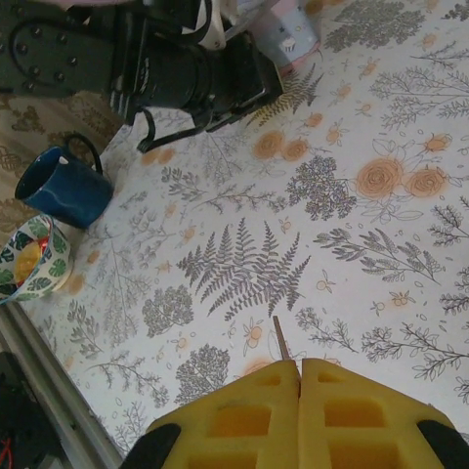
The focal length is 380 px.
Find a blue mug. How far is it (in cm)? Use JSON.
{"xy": [59, 186], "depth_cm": 47.7}
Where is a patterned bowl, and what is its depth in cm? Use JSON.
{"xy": [50, 274], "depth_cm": 45.9}
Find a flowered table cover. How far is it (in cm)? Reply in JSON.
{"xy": [405, 210], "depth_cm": 29.8}
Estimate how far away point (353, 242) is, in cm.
30.8
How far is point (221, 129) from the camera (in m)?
0.485
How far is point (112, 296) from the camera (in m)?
0.433
